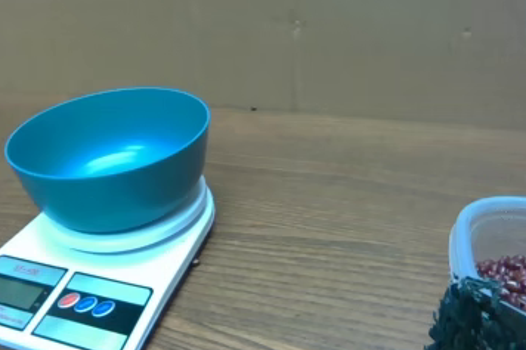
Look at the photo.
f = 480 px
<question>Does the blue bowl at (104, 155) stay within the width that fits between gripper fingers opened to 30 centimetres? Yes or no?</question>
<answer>yes</answer>
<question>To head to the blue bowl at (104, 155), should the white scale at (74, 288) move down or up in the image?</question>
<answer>up</answer>
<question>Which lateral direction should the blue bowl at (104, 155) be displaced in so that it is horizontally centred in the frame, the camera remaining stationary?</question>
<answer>right</answer>
